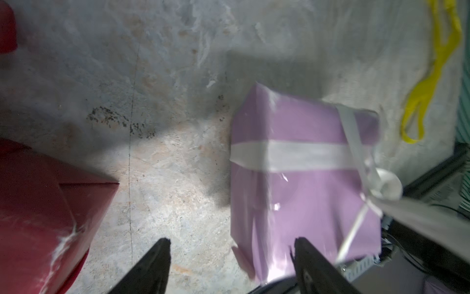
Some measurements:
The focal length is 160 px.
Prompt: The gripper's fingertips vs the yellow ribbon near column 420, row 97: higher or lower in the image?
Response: lower

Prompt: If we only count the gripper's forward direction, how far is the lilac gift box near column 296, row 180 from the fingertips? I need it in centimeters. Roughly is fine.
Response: 5

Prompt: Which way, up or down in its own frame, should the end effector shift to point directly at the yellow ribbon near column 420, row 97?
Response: up

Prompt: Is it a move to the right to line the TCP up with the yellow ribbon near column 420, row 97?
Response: yes

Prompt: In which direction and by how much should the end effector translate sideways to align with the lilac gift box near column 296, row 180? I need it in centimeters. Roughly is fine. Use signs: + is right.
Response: 5

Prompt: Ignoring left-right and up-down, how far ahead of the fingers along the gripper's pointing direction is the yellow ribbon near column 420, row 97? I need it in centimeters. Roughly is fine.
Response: 25

